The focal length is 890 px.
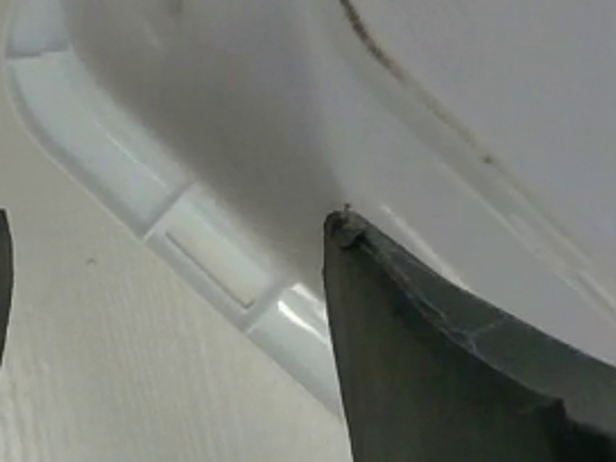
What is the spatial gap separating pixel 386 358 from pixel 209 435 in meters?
0.20

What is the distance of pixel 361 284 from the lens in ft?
0.42

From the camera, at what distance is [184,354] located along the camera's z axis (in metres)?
0.29

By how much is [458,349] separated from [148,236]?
0.21 meters

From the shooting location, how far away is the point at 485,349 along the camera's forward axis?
0.310 feet

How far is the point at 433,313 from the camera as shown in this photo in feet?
0.34

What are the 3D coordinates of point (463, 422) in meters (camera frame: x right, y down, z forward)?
(0.014, 0.017, 0.086)

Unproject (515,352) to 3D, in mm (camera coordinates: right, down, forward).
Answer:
(21, 12, 96)

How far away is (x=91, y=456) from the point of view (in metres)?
0.29

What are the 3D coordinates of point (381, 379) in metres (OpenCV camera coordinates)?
(0.009, 0.019, 0.118)

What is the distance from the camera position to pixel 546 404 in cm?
7.6

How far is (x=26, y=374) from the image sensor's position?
287 millimetres

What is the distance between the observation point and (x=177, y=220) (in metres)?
0.29

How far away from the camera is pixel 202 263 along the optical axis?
0.959ft

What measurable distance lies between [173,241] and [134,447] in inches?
2.74
